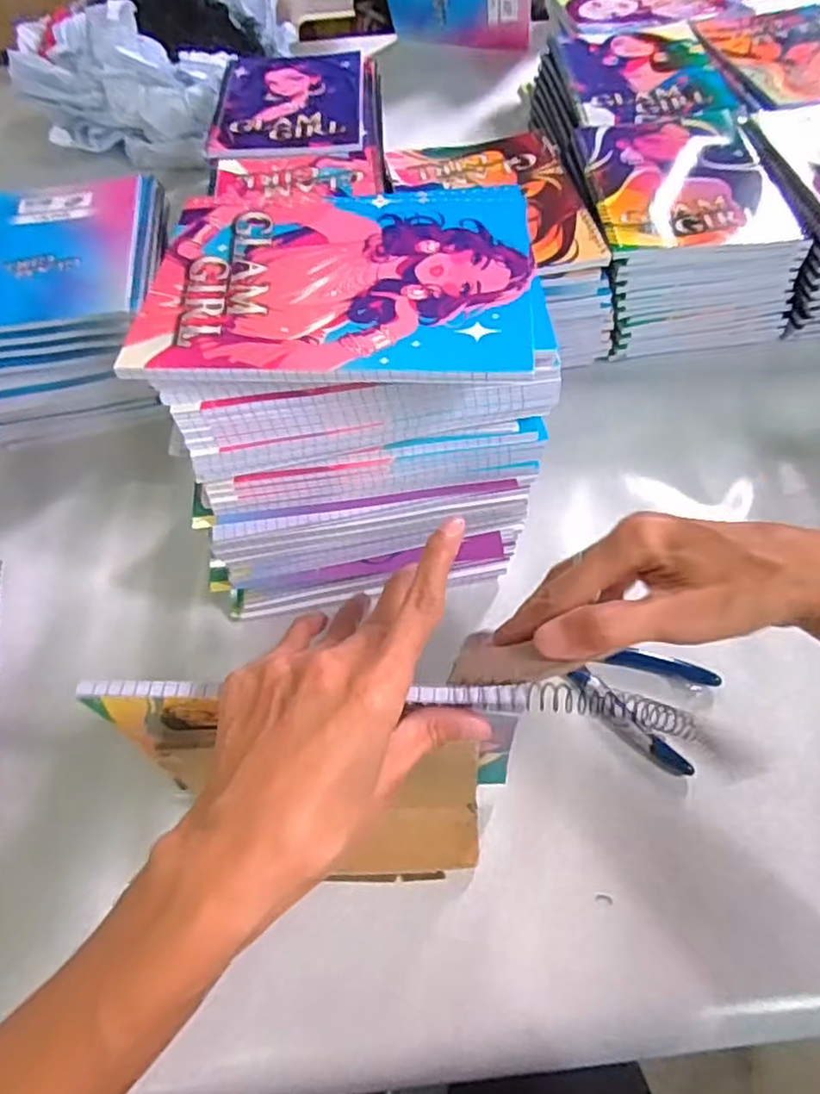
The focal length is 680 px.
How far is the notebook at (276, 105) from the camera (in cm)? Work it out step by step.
Opposite edges: (215, 109), (363, 101)
Real size ≈ 15.3 cm
Size in the image = √((363 − 215)² + (109 − 101)²) = 148 px
Distance from the camera = focal length × real size ÷ size in the image = 680 × 15.3 ÷ 148 = 70.3 cm
